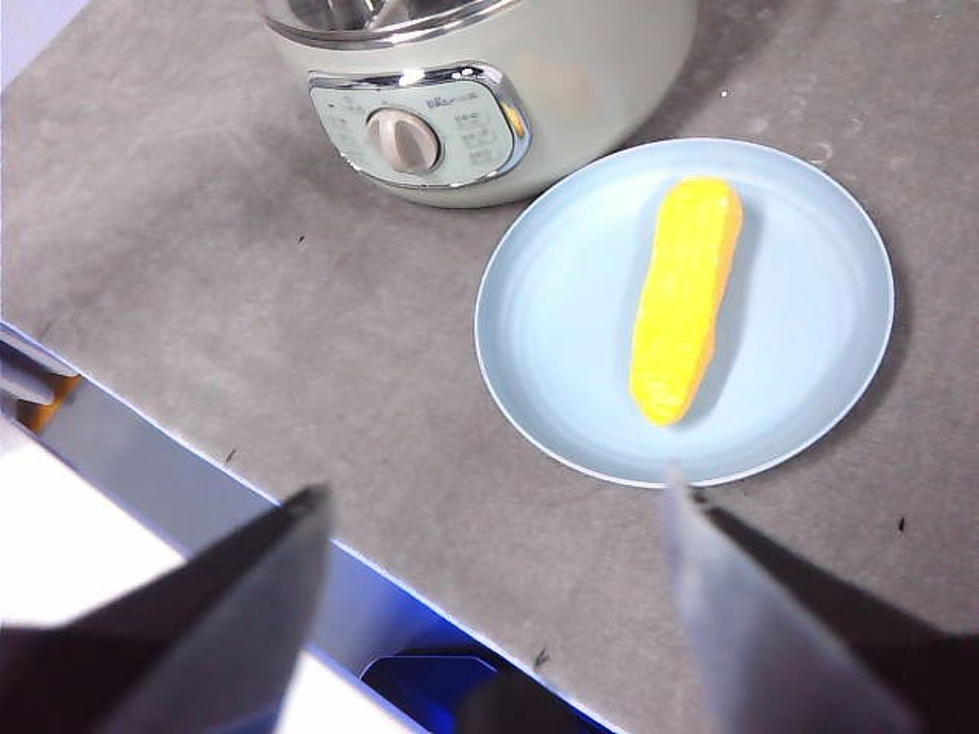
**Question:** From the camera's perspective, if the gripper moves sideways to knock the corn at pixel (698,225) aside, is the gripper side closest to the corn at pixel (698,225) its right or left?
**Answer:** right

**Question:** Would at least one of these be false in the camera view: 'the corn at pixel (698,225) is right of the gripper', 'the gripper is left of the corn at pixel (698,225)'?
**Answer:** no

**Question:** If the photo were rotated a quarter turn counterclockwise, would the plate at pixel (806,309) end up nearer the bottom or top?
**Answer:** top

**Question:** Would the centre of the photo get closer to the plate at pixel (806,309) if the plate at pixel (806,309) were nudged slightly leftward?
**Answer:** yes

